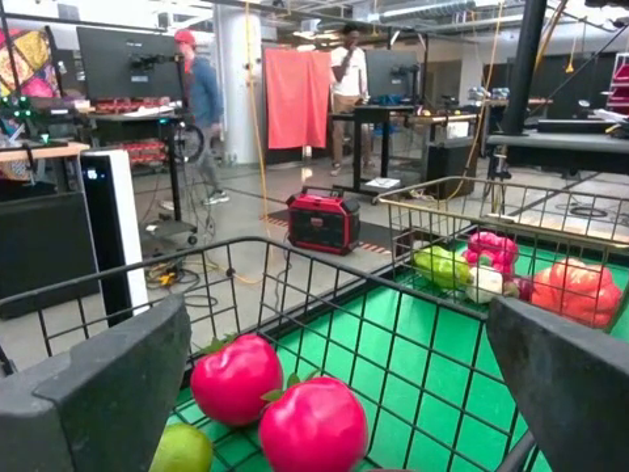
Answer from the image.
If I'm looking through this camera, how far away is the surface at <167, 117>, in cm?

285.5 centimetres.

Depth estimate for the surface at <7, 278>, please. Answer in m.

2.154 metres.

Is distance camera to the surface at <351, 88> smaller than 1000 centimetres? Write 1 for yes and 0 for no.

1

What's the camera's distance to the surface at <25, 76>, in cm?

321.8 centimetres.

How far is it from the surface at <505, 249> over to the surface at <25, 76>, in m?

3.863 metres.

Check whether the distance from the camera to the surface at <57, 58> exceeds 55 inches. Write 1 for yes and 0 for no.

1

